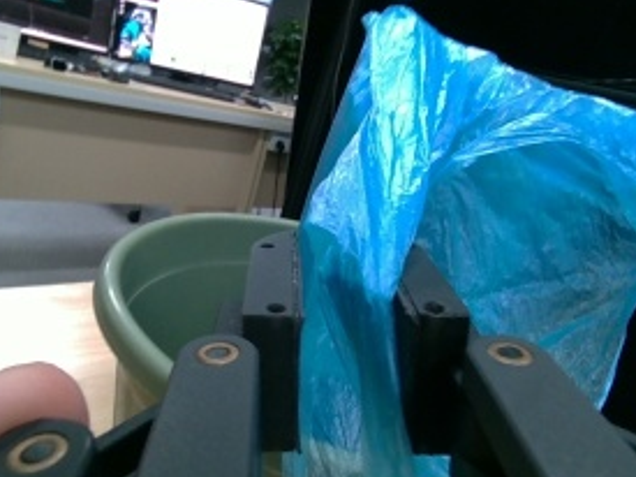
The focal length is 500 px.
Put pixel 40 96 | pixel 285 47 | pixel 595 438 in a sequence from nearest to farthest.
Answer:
1. pixel 595 438
2. pixel 40 96
3. pixel 285 47

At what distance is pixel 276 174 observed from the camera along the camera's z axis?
2.210 m

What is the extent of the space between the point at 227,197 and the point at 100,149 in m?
0.583

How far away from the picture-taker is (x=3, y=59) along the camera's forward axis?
1.436 m

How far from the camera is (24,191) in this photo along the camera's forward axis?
1540 mm

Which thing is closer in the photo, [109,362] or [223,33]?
[109,362]

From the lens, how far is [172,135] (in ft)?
5.938

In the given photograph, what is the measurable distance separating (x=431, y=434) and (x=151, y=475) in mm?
49

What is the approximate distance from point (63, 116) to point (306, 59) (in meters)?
0.803

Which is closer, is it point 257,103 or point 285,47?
point 257,103

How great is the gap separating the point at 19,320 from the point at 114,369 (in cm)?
11.3

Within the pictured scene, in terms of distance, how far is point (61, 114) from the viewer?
1.525 metres

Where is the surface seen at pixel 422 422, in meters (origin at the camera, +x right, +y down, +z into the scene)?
(0.017, 0.030, 0.082)

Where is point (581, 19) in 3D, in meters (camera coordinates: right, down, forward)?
(0.625, -0.520, 1.233)

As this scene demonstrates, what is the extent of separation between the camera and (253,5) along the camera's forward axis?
7.148 ft

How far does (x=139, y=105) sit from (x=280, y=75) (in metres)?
3.627

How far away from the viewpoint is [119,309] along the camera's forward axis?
0.174 m

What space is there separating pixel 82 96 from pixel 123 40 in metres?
0.593

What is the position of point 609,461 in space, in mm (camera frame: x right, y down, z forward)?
(31, 24, 54)

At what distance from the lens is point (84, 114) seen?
1.572 meters

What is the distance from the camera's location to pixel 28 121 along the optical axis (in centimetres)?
146.7

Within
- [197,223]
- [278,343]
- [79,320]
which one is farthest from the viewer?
[79,320]

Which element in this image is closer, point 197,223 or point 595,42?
point 197,223
